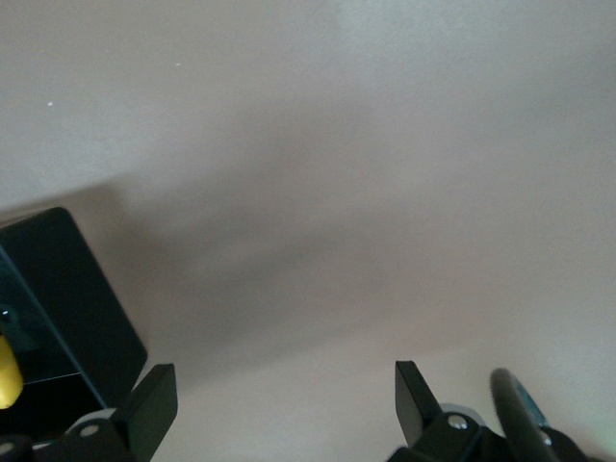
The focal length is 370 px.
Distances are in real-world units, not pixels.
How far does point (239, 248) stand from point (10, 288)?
0.853 ft

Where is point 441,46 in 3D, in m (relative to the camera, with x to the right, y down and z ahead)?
(0.115, -0.164, 0.326)

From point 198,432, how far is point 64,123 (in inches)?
17.45

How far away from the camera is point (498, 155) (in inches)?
14.17

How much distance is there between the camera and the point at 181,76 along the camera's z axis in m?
0.35

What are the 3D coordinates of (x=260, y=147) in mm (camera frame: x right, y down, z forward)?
(-50, -84, 370)

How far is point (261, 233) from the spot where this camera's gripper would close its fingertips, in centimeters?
25.4

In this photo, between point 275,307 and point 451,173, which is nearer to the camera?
point 451,173

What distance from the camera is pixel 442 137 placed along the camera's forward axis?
0.36 metres

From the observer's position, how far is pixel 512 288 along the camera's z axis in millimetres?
417

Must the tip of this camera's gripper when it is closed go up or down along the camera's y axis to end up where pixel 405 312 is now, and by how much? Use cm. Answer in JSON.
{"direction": "down", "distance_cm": 3.4}

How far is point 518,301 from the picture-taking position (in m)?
0.42

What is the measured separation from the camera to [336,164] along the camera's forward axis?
37.2 centimetres

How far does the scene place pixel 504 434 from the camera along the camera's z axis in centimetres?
10.0

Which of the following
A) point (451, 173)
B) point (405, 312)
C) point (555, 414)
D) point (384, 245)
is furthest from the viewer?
point (555, 414)

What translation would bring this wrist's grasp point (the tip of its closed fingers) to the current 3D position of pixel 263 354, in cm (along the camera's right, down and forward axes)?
(-4.9, 9.6, 31.1)

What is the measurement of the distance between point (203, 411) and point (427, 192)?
424 mm

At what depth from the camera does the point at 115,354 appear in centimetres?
40.9

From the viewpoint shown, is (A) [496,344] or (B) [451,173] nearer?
(B) [451,173]

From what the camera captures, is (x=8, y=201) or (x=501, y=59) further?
(x=8, y=201)

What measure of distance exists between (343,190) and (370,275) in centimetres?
10.5

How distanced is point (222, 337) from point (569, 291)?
0.41 meters

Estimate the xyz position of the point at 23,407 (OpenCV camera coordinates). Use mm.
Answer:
(-336, 205, 432)

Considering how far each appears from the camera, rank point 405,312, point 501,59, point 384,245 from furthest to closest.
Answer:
point 405,312
point 384,245
point 501,59

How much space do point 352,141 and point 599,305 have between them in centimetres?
34.0

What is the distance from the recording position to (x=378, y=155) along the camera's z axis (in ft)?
1.20

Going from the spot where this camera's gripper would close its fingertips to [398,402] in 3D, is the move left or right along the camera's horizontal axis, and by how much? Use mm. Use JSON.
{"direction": "right", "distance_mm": 45}
